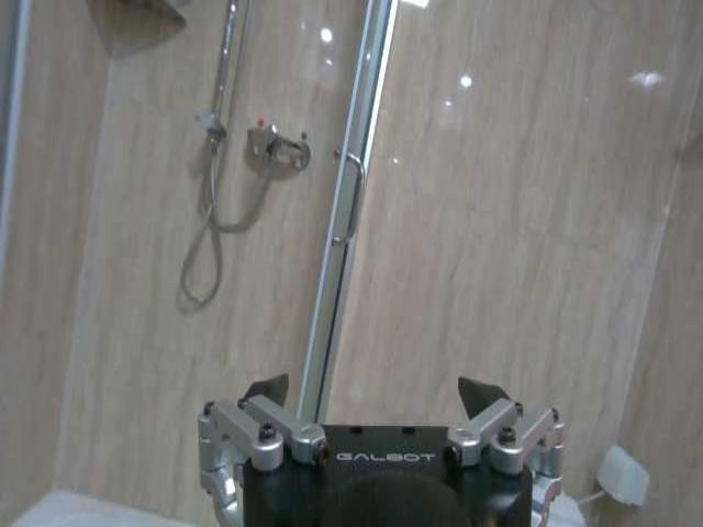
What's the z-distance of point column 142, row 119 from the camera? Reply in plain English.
From the lens, point column 142, row 119 is about 110.5 centimeters away.

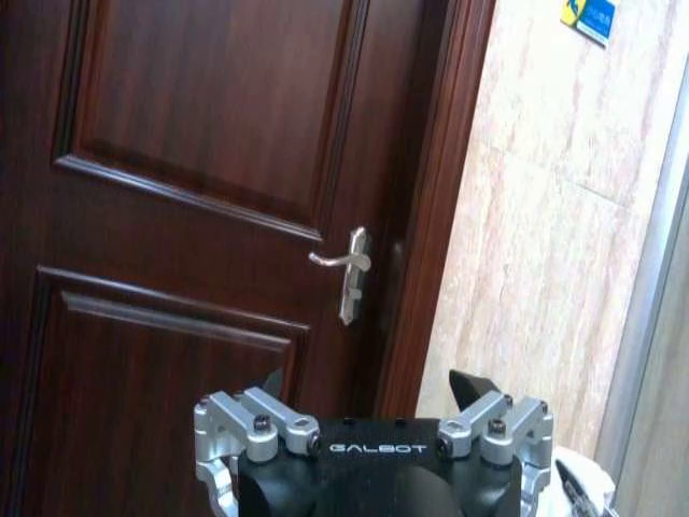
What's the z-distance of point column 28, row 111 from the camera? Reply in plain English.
From the lens, point column 28, row 111 is about 53.4 centimeters away.

